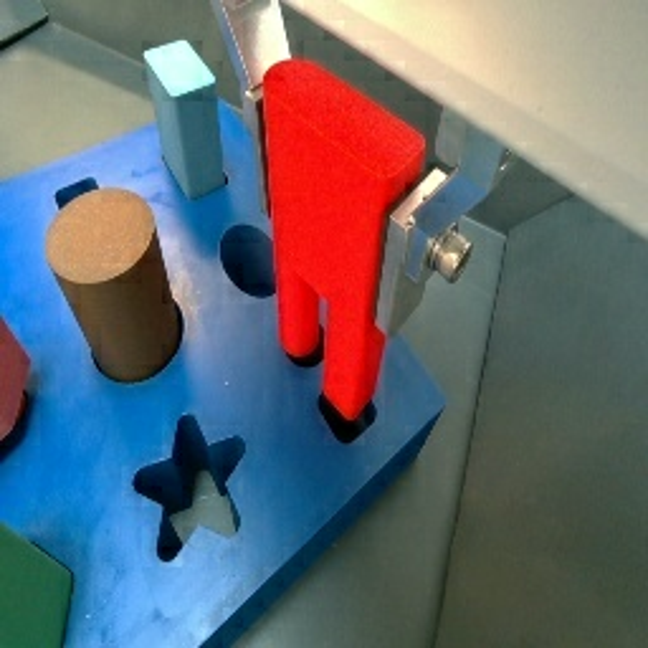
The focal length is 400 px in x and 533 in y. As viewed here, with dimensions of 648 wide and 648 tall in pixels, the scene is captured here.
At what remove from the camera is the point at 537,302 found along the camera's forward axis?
0.254 m

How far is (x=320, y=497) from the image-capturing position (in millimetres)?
165

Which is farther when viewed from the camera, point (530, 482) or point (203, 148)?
point (203, 148)

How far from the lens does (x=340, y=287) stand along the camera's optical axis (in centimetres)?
13.4

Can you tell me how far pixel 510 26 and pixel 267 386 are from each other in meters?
0.146

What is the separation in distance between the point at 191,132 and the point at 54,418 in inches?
5.01

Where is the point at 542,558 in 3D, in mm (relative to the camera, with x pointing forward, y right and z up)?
(169, 98, -76)

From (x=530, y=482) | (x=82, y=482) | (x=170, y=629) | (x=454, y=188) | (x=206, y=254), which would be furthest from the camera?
(x=206, y=254)

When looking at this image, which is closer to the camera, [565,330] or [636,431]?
[636,431]

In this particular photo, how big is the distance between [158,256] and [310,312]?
2.59 inches

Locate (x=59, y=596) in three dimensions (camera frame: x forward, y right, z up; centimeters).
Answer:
(13.3, -8.7, -6.9)

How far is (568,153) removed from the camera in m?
0.065

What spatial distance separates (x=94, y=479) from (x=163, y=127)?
5.98 inches

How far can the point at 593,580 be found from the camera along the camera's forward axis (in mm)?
153

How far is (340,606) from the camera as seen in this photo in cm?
19.2

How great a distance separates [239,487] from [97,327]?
2.95 inches

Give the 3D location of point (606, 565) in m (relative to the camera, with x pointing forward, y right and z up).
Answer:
(0.153, 0.113, -0.071)

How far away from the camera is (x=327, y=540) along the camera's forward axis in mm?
186

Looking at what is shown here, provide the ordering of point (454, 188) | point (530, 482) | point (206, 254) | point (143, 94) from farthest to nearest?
point (143, 94) > point (206, 254) > point (530, 482) > point (454, 188)

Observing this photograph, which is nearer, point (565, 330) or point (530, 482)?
point (530, 482)

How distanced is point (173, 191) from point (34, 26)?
0.314 m

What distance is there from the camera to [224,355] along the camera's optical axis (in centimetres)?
19.2

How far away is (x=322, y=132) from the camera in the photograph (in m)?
0.108
